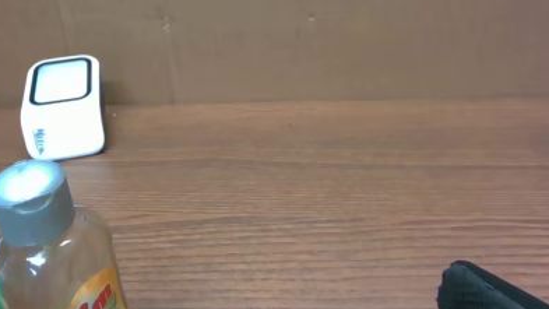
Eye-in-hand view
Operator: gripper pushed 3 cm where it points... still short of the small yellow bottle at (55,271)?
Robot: yep
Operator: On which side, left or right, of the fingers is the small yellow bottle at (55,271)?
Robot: Pretty sure it's left.
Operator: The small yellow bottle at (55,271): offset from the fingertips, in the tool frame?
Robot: Move 7.0 cm to the left, 6.6 cm down and 7.1 cm forward.
